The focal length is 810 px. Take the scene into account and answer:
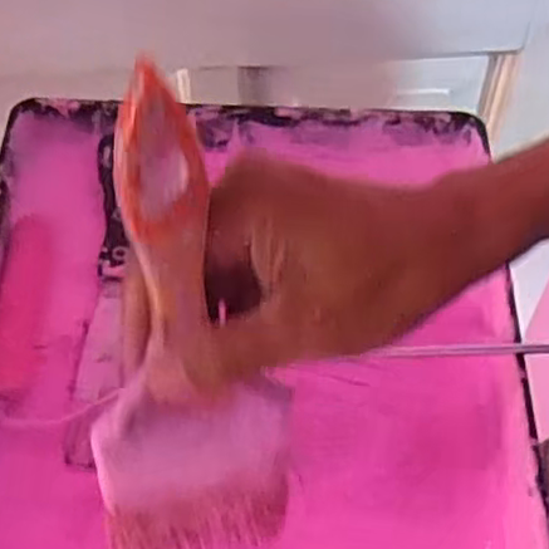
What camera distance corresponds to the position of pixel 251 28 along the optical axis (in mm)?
565

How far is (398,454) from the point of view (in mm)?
408

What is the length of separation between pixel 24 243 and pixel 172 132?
257mm

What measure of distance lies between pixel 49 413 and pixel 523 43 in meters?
0.393

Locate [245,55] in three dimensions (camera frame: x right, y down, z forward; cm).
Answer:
(-2.1, -14.9, 58.3)

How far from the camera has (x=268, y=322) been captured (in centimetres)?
25.2

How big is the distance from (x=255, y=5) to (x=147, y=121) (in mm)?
358

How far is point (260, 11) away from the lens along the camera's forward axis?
1.819 feet

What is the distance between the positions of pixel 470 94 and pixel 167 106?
0.430m

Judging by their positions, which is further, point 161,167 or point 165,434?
point 165,434

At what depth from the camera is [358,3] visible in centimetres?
55.1

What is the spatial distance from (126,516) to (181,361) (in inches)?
3.18

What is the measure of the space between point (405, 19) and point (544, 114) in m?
0.129

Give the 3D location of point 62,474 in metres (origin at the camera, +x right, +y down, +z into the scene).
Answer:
(-0.107, 0.100, 0.392)

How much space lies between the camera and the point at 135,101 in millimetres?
215

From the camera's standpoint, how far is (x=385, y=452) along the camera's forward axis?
0.408 m

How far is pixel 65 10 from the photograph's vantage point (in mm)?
540

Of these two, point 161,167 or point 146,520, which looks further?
point 146,520

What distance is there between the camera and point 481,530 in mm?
391

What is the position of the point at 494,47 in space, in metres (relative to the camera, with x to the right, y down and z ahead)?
(0.145, -0.149, 0.573)
